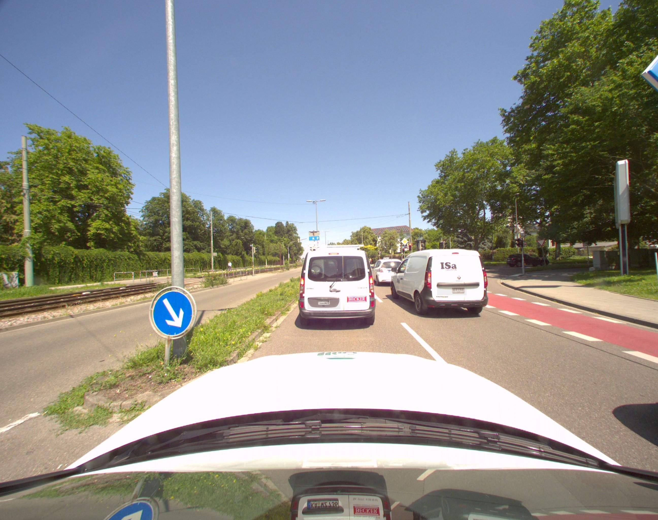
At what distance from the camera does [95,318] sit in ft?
24.6

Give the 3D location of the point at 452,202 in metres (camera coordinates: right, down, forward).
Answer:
(17.66, -8.17, 36.60)

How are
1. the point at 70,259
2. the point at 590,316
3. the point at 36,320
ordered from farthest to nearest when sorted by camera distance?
1. the point at 70,259
2. the point at 36,320
3. the point at 590,316

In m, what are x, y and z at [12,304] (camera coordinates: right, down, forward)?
(-15.37, 2.14, 11.77)

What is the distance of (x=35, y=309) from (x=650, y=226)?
3553 centimetres

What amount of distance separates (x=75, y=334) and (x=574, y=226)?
25.2 m

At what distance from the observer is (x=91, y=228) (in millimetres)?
22920

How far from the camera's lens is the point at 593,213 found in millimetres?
15863

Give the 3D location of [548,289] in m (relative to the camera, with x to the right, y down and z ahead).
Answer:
(9.05, 1.28, 10.38)

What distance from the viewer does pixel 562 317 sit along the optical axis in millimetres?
6096

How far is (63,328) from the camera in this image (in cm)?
630

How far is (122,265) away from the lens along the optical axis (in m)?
25.0

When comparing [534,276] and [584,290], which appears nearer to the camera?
[584,290]

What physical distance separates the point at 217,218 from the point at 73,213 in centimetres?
1919

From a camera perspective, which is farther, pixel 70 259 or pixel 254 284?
pixel 70 259

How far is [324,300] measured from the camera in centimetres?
545

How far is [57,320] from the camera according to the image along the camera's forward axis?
287 inches

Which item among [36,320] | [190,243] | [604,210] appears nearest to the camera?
[36,320]

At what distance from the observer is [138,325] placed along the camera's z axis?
629 cm

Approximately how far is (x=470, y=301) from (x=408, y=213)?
122 feet

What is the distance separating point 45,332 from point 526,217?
51.9 m

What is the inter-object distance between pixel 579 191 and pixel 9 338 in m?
26.9
